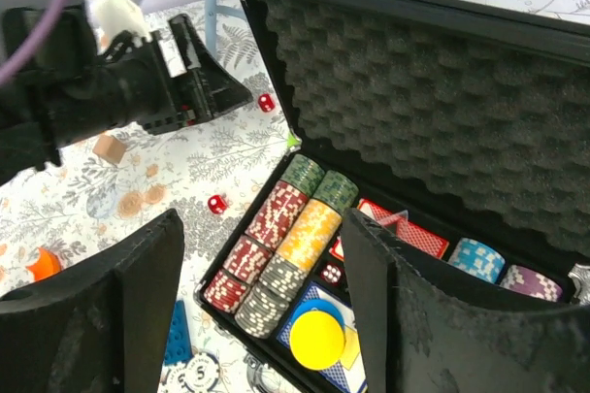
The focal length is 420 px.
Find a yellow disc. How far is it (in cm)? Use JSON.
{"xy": [318, 338], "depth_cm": 37.8}
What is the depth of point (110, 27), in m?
0.383
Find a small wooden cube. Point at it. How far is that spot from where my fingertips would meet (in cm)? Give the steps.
Where the fingertips would meet: at (261, 218), depth: about 14.9 cm
Small wooden cube: at (109, 148), depth: about 60.3 cm
Forward = object depth - fingertip depth = 60.3 - 14.9 = 45.4 cm
Right of the fingertips: about -22.2 cm
Down from the fingertips: about -4.4 cm
Distance = sqrt(forward^2 + right^2 + down^2) = sqrt(45.4^2 + (-22.2)^2 + (-4.4)^2) = 50.7 cm
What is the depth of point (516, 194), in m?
0.323
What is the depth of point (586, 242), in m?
0.311
